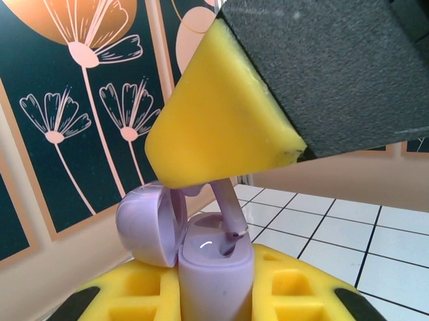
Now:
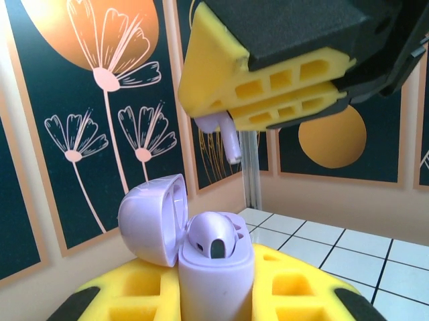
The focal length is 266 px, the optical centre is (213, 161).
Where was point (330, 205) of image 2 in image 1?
[320, 177]
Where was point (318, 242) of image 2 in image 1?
[309, 213]
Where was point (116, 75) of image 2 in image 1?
[94, 50]
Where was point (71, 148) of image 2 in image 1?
[51, 129]
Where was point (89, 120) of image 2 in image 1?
[68, 98]
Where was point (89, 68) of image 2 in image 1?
[64, 42]
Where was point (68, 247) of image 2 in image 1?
[57, 231]
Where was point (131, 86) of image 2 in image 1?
[111, 62]
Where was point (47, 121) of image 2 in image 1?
[23, 100]
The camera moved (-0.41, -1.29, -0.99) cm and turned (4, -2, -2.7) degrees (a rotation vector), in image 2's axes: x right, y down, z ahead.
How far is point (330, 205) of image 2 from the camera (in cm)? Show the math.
Same point in image 1: (320, 177)
Lens distortion: small
Without the rotation = (320, 177) rotated by (-4, 2, 2.7) degrees = (330, 201)
Disparity in y = 201 − 205 = -4 px, too small to triangulate
Depth by eye ≈ 75.3 cm
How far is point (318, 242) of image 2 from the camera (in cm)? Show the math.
Same point in image 1: (309, 213)
Lens distortion: small
Without the rotation = (309, 213) rotated by (-4, 2, 2.7) degrees = (318, 238)
Disparity in y = 238 − 242 = -4 px, too small to triangulate
Depth by eye ≈ 61.6 cm
